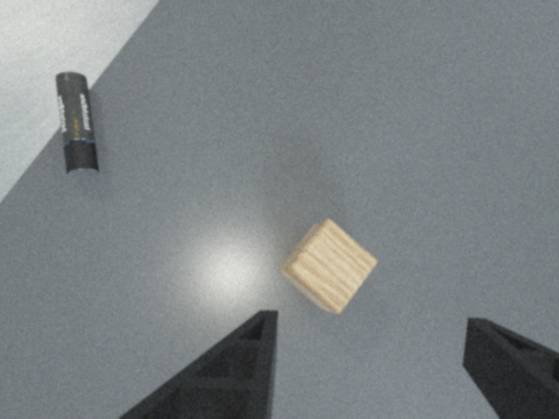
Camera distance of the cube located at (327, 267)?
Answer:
7.4 in
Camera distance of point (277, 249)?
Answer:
8.6 in
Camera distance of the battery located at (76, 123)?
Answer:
7.8 in
